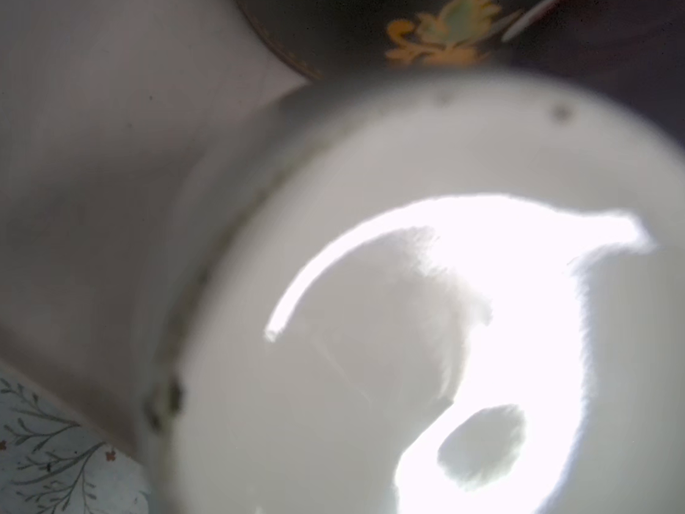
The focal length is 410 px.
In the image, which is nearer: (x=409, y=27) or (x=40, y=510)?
(x=409, y=27)

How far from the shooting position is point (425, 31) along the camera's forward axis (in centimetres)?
9.4

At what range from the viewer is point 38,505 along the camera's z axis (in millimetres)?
124

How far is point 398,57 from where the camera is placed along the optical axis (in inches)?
4.13

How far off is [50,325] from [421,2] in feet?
0.434

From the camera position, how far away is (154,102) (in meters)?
0.123

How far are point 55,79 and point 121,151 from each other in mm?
28

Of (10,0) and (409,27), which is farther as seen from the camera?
(10,0)

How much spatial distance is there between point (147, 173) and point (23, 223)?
44 mm

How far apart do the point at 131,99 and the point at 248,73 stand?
1.44 inches

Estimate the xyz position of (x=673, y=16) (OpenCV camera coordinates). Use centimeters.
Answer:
(6.1, -4.2, 9.6)

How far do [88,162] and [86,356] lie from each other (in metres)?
0.059

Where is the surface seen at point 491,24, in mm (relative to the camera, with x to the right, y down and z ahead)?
(29, -44, 95)

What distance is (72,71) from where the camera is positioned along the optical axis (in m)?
0.118

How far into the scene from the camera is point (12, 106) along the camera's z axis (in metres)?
0.115

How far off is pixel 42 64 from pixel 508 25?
0.415 ft

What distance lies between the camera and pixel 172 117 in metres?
0.124

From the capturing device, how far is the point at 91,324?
0.402 ft

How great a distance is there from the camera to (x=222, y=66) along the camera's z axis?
12.6 cm

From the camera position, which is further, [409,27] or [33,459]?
[33,459]

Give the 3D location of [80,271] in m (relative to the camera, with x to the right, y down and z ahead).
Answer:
(-0.086, 0.004, 0.121)
